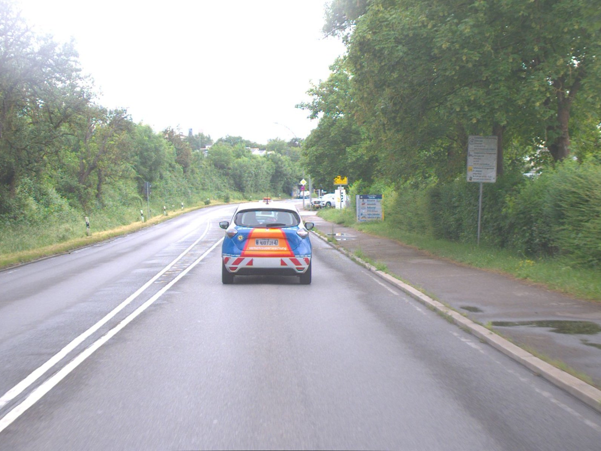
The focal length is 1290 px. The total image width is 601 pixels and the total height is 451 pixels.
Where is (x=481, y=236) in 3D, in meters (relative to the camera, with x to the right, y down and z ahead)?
(4.68, 0.29, 33.38)

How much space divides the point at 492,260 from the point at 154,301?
36.3 feet

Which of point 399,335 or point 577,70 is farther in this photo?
point 577,70

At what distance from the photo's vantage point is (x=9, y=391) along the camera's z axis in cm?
982

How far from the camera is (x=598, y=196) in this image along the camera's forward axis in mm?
24569

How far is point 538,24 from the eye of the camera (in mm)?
32774

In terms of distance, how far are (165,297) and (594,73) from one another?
16.1 m

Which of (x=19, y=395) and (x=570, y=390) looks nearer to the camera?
(x=19, y=395)

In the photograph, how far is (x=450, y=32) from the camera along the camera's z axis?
99.0ft

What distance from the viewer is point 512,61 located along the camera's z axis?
96.9 feet

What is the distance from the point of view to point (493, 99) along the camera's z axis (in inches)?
1168

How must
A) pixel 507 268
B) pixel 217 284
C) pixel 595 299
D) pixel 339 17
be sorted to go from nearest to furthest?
1. pixel 595 299
2. pixel 217 284
3. pixel 507 268
4. pixel 339 17

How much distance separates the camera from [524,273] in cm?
2402

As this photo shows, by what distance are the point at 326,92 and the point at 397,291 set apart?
54.1 m

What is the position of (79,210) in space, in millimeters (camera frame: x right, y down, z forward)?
(-11961, -801, 69512)

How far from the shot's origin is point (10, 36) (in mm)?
47123

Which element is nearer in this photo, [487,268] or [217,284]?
[217,284]

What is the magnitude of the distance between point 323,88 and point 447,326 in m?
59.1

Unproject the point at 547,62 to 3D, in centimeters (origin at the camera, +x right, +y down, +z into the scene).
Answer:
(627, -411, 3276)

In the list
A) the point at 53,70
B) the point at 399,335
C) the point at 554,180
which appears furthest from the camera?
the point at 53,70

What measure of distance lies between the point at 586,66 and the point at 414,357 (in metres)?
21.4

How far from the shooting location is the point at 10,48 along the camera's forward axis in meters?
47.7

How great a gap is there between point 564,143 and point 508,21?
349 cm
